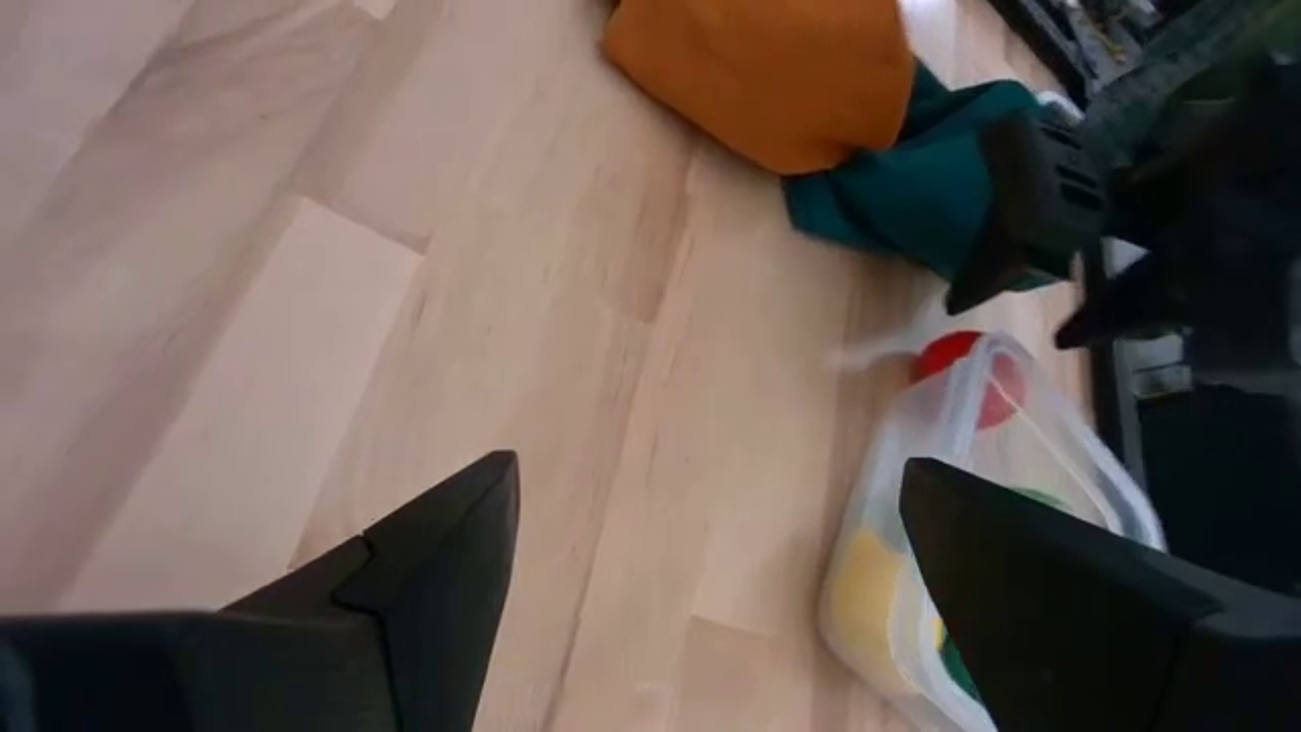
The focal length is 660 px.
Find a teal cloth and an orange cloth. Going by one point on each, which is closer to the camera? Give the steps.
Teal cloth: at (897, 204), depth ≈ 34.5 cm
Orange cloth: at (783, 72), depth ≈ 29.1 cm
Comparison: 29.1 < 34.5
Closer to the camera: orange cloth
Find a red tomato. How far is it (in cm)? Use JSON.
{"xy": [1013, 385], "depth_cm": 31.7}
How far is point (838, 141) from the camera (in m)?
0.322
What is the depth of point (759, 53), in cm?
28.8
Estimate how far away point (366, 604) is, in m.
0.060
